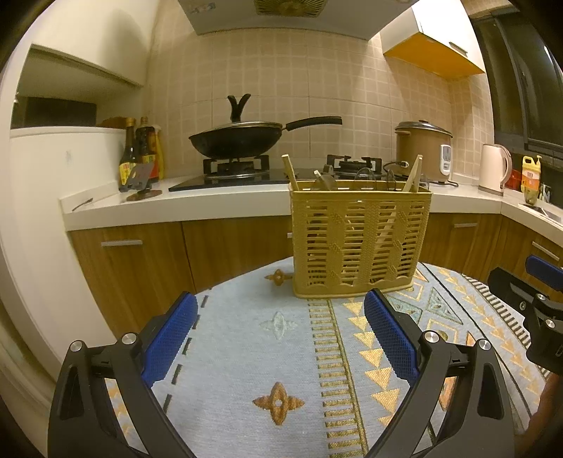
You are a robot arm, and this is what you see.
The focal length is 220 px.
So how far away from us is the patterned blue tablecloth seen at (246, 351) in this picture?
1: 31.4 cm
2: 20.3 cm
2: 20.3 cm
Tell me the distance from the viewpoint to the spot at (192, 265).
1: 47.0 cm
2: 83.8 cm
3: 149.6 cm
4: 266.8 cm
1: 47.0 cm
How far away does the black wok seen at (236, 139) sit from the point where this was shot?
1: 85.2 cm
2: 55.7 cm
2: 55.7 cm
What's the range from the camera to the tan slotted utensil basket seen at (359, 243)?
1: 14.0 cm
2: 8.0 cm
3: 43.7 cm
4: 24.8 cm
4: 24.8 cm
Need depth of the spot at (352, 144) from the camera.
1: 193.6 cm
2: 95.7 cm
2: 95.7 cm
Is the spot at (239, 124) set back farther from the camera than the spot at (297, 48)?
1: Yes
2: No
2: No
